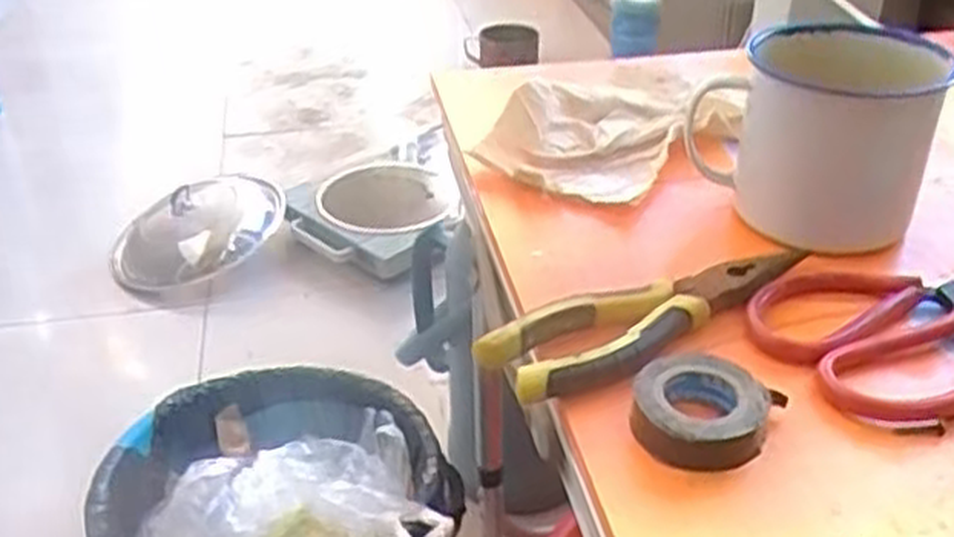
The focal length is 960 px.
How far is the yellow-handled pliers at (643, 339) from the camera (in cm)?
45.9
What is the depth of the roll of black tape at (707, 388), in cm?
40.1
